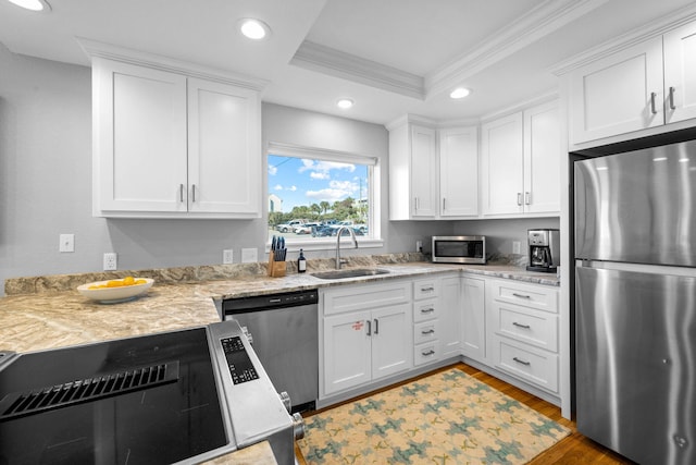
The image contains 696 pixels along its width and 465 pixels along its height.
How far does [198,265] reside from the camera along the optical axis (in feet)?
7.68

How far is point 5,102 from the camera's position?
1838 mm

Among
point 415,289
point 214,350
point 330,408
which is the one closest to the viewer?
point 214,350

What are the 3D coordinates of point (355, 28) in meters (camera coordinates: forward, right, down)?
(1.99, 0.05, -1.30)

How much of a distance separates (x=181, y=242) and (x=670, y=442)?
3034mm

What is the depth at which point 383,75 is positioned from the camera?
245 centimetres

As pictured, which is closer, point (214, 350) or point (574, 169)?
point (214, 350)

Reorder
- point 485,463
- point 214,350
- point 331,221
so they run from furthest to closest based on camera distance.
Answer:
1. point 331,221
2. point 485,463
3. point 214,350

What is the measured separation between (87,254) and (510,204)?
10.9 feet

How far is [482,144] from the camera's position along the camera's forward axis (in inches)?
122

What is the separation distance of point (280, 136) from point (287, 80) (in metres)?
0.55

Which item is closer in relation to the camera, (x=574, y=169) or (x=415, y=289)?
(x=574, y=169)

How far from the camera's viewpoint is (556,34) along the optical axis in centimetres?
177

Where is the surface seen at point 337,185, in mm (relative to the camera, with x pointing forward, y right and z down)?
(3150, -105, -474)

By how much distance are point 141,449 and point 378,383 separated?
2155 millimetres

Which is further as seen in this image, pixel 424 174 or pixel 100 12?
pixel 424 174

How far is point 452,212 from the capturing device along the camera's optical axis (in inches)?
125

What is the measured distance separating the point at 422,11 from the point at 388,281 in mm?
1800

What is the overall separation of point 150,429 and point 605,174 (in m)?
2.24

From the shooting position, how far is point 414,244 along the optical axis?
136 inches

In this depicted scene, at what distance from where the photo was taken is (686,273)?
56.9 inches

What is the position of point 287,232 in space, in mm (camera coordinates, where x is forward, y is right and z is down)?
(2869, -557, 0)

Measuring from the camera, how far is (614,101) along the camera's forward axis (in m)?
1.79
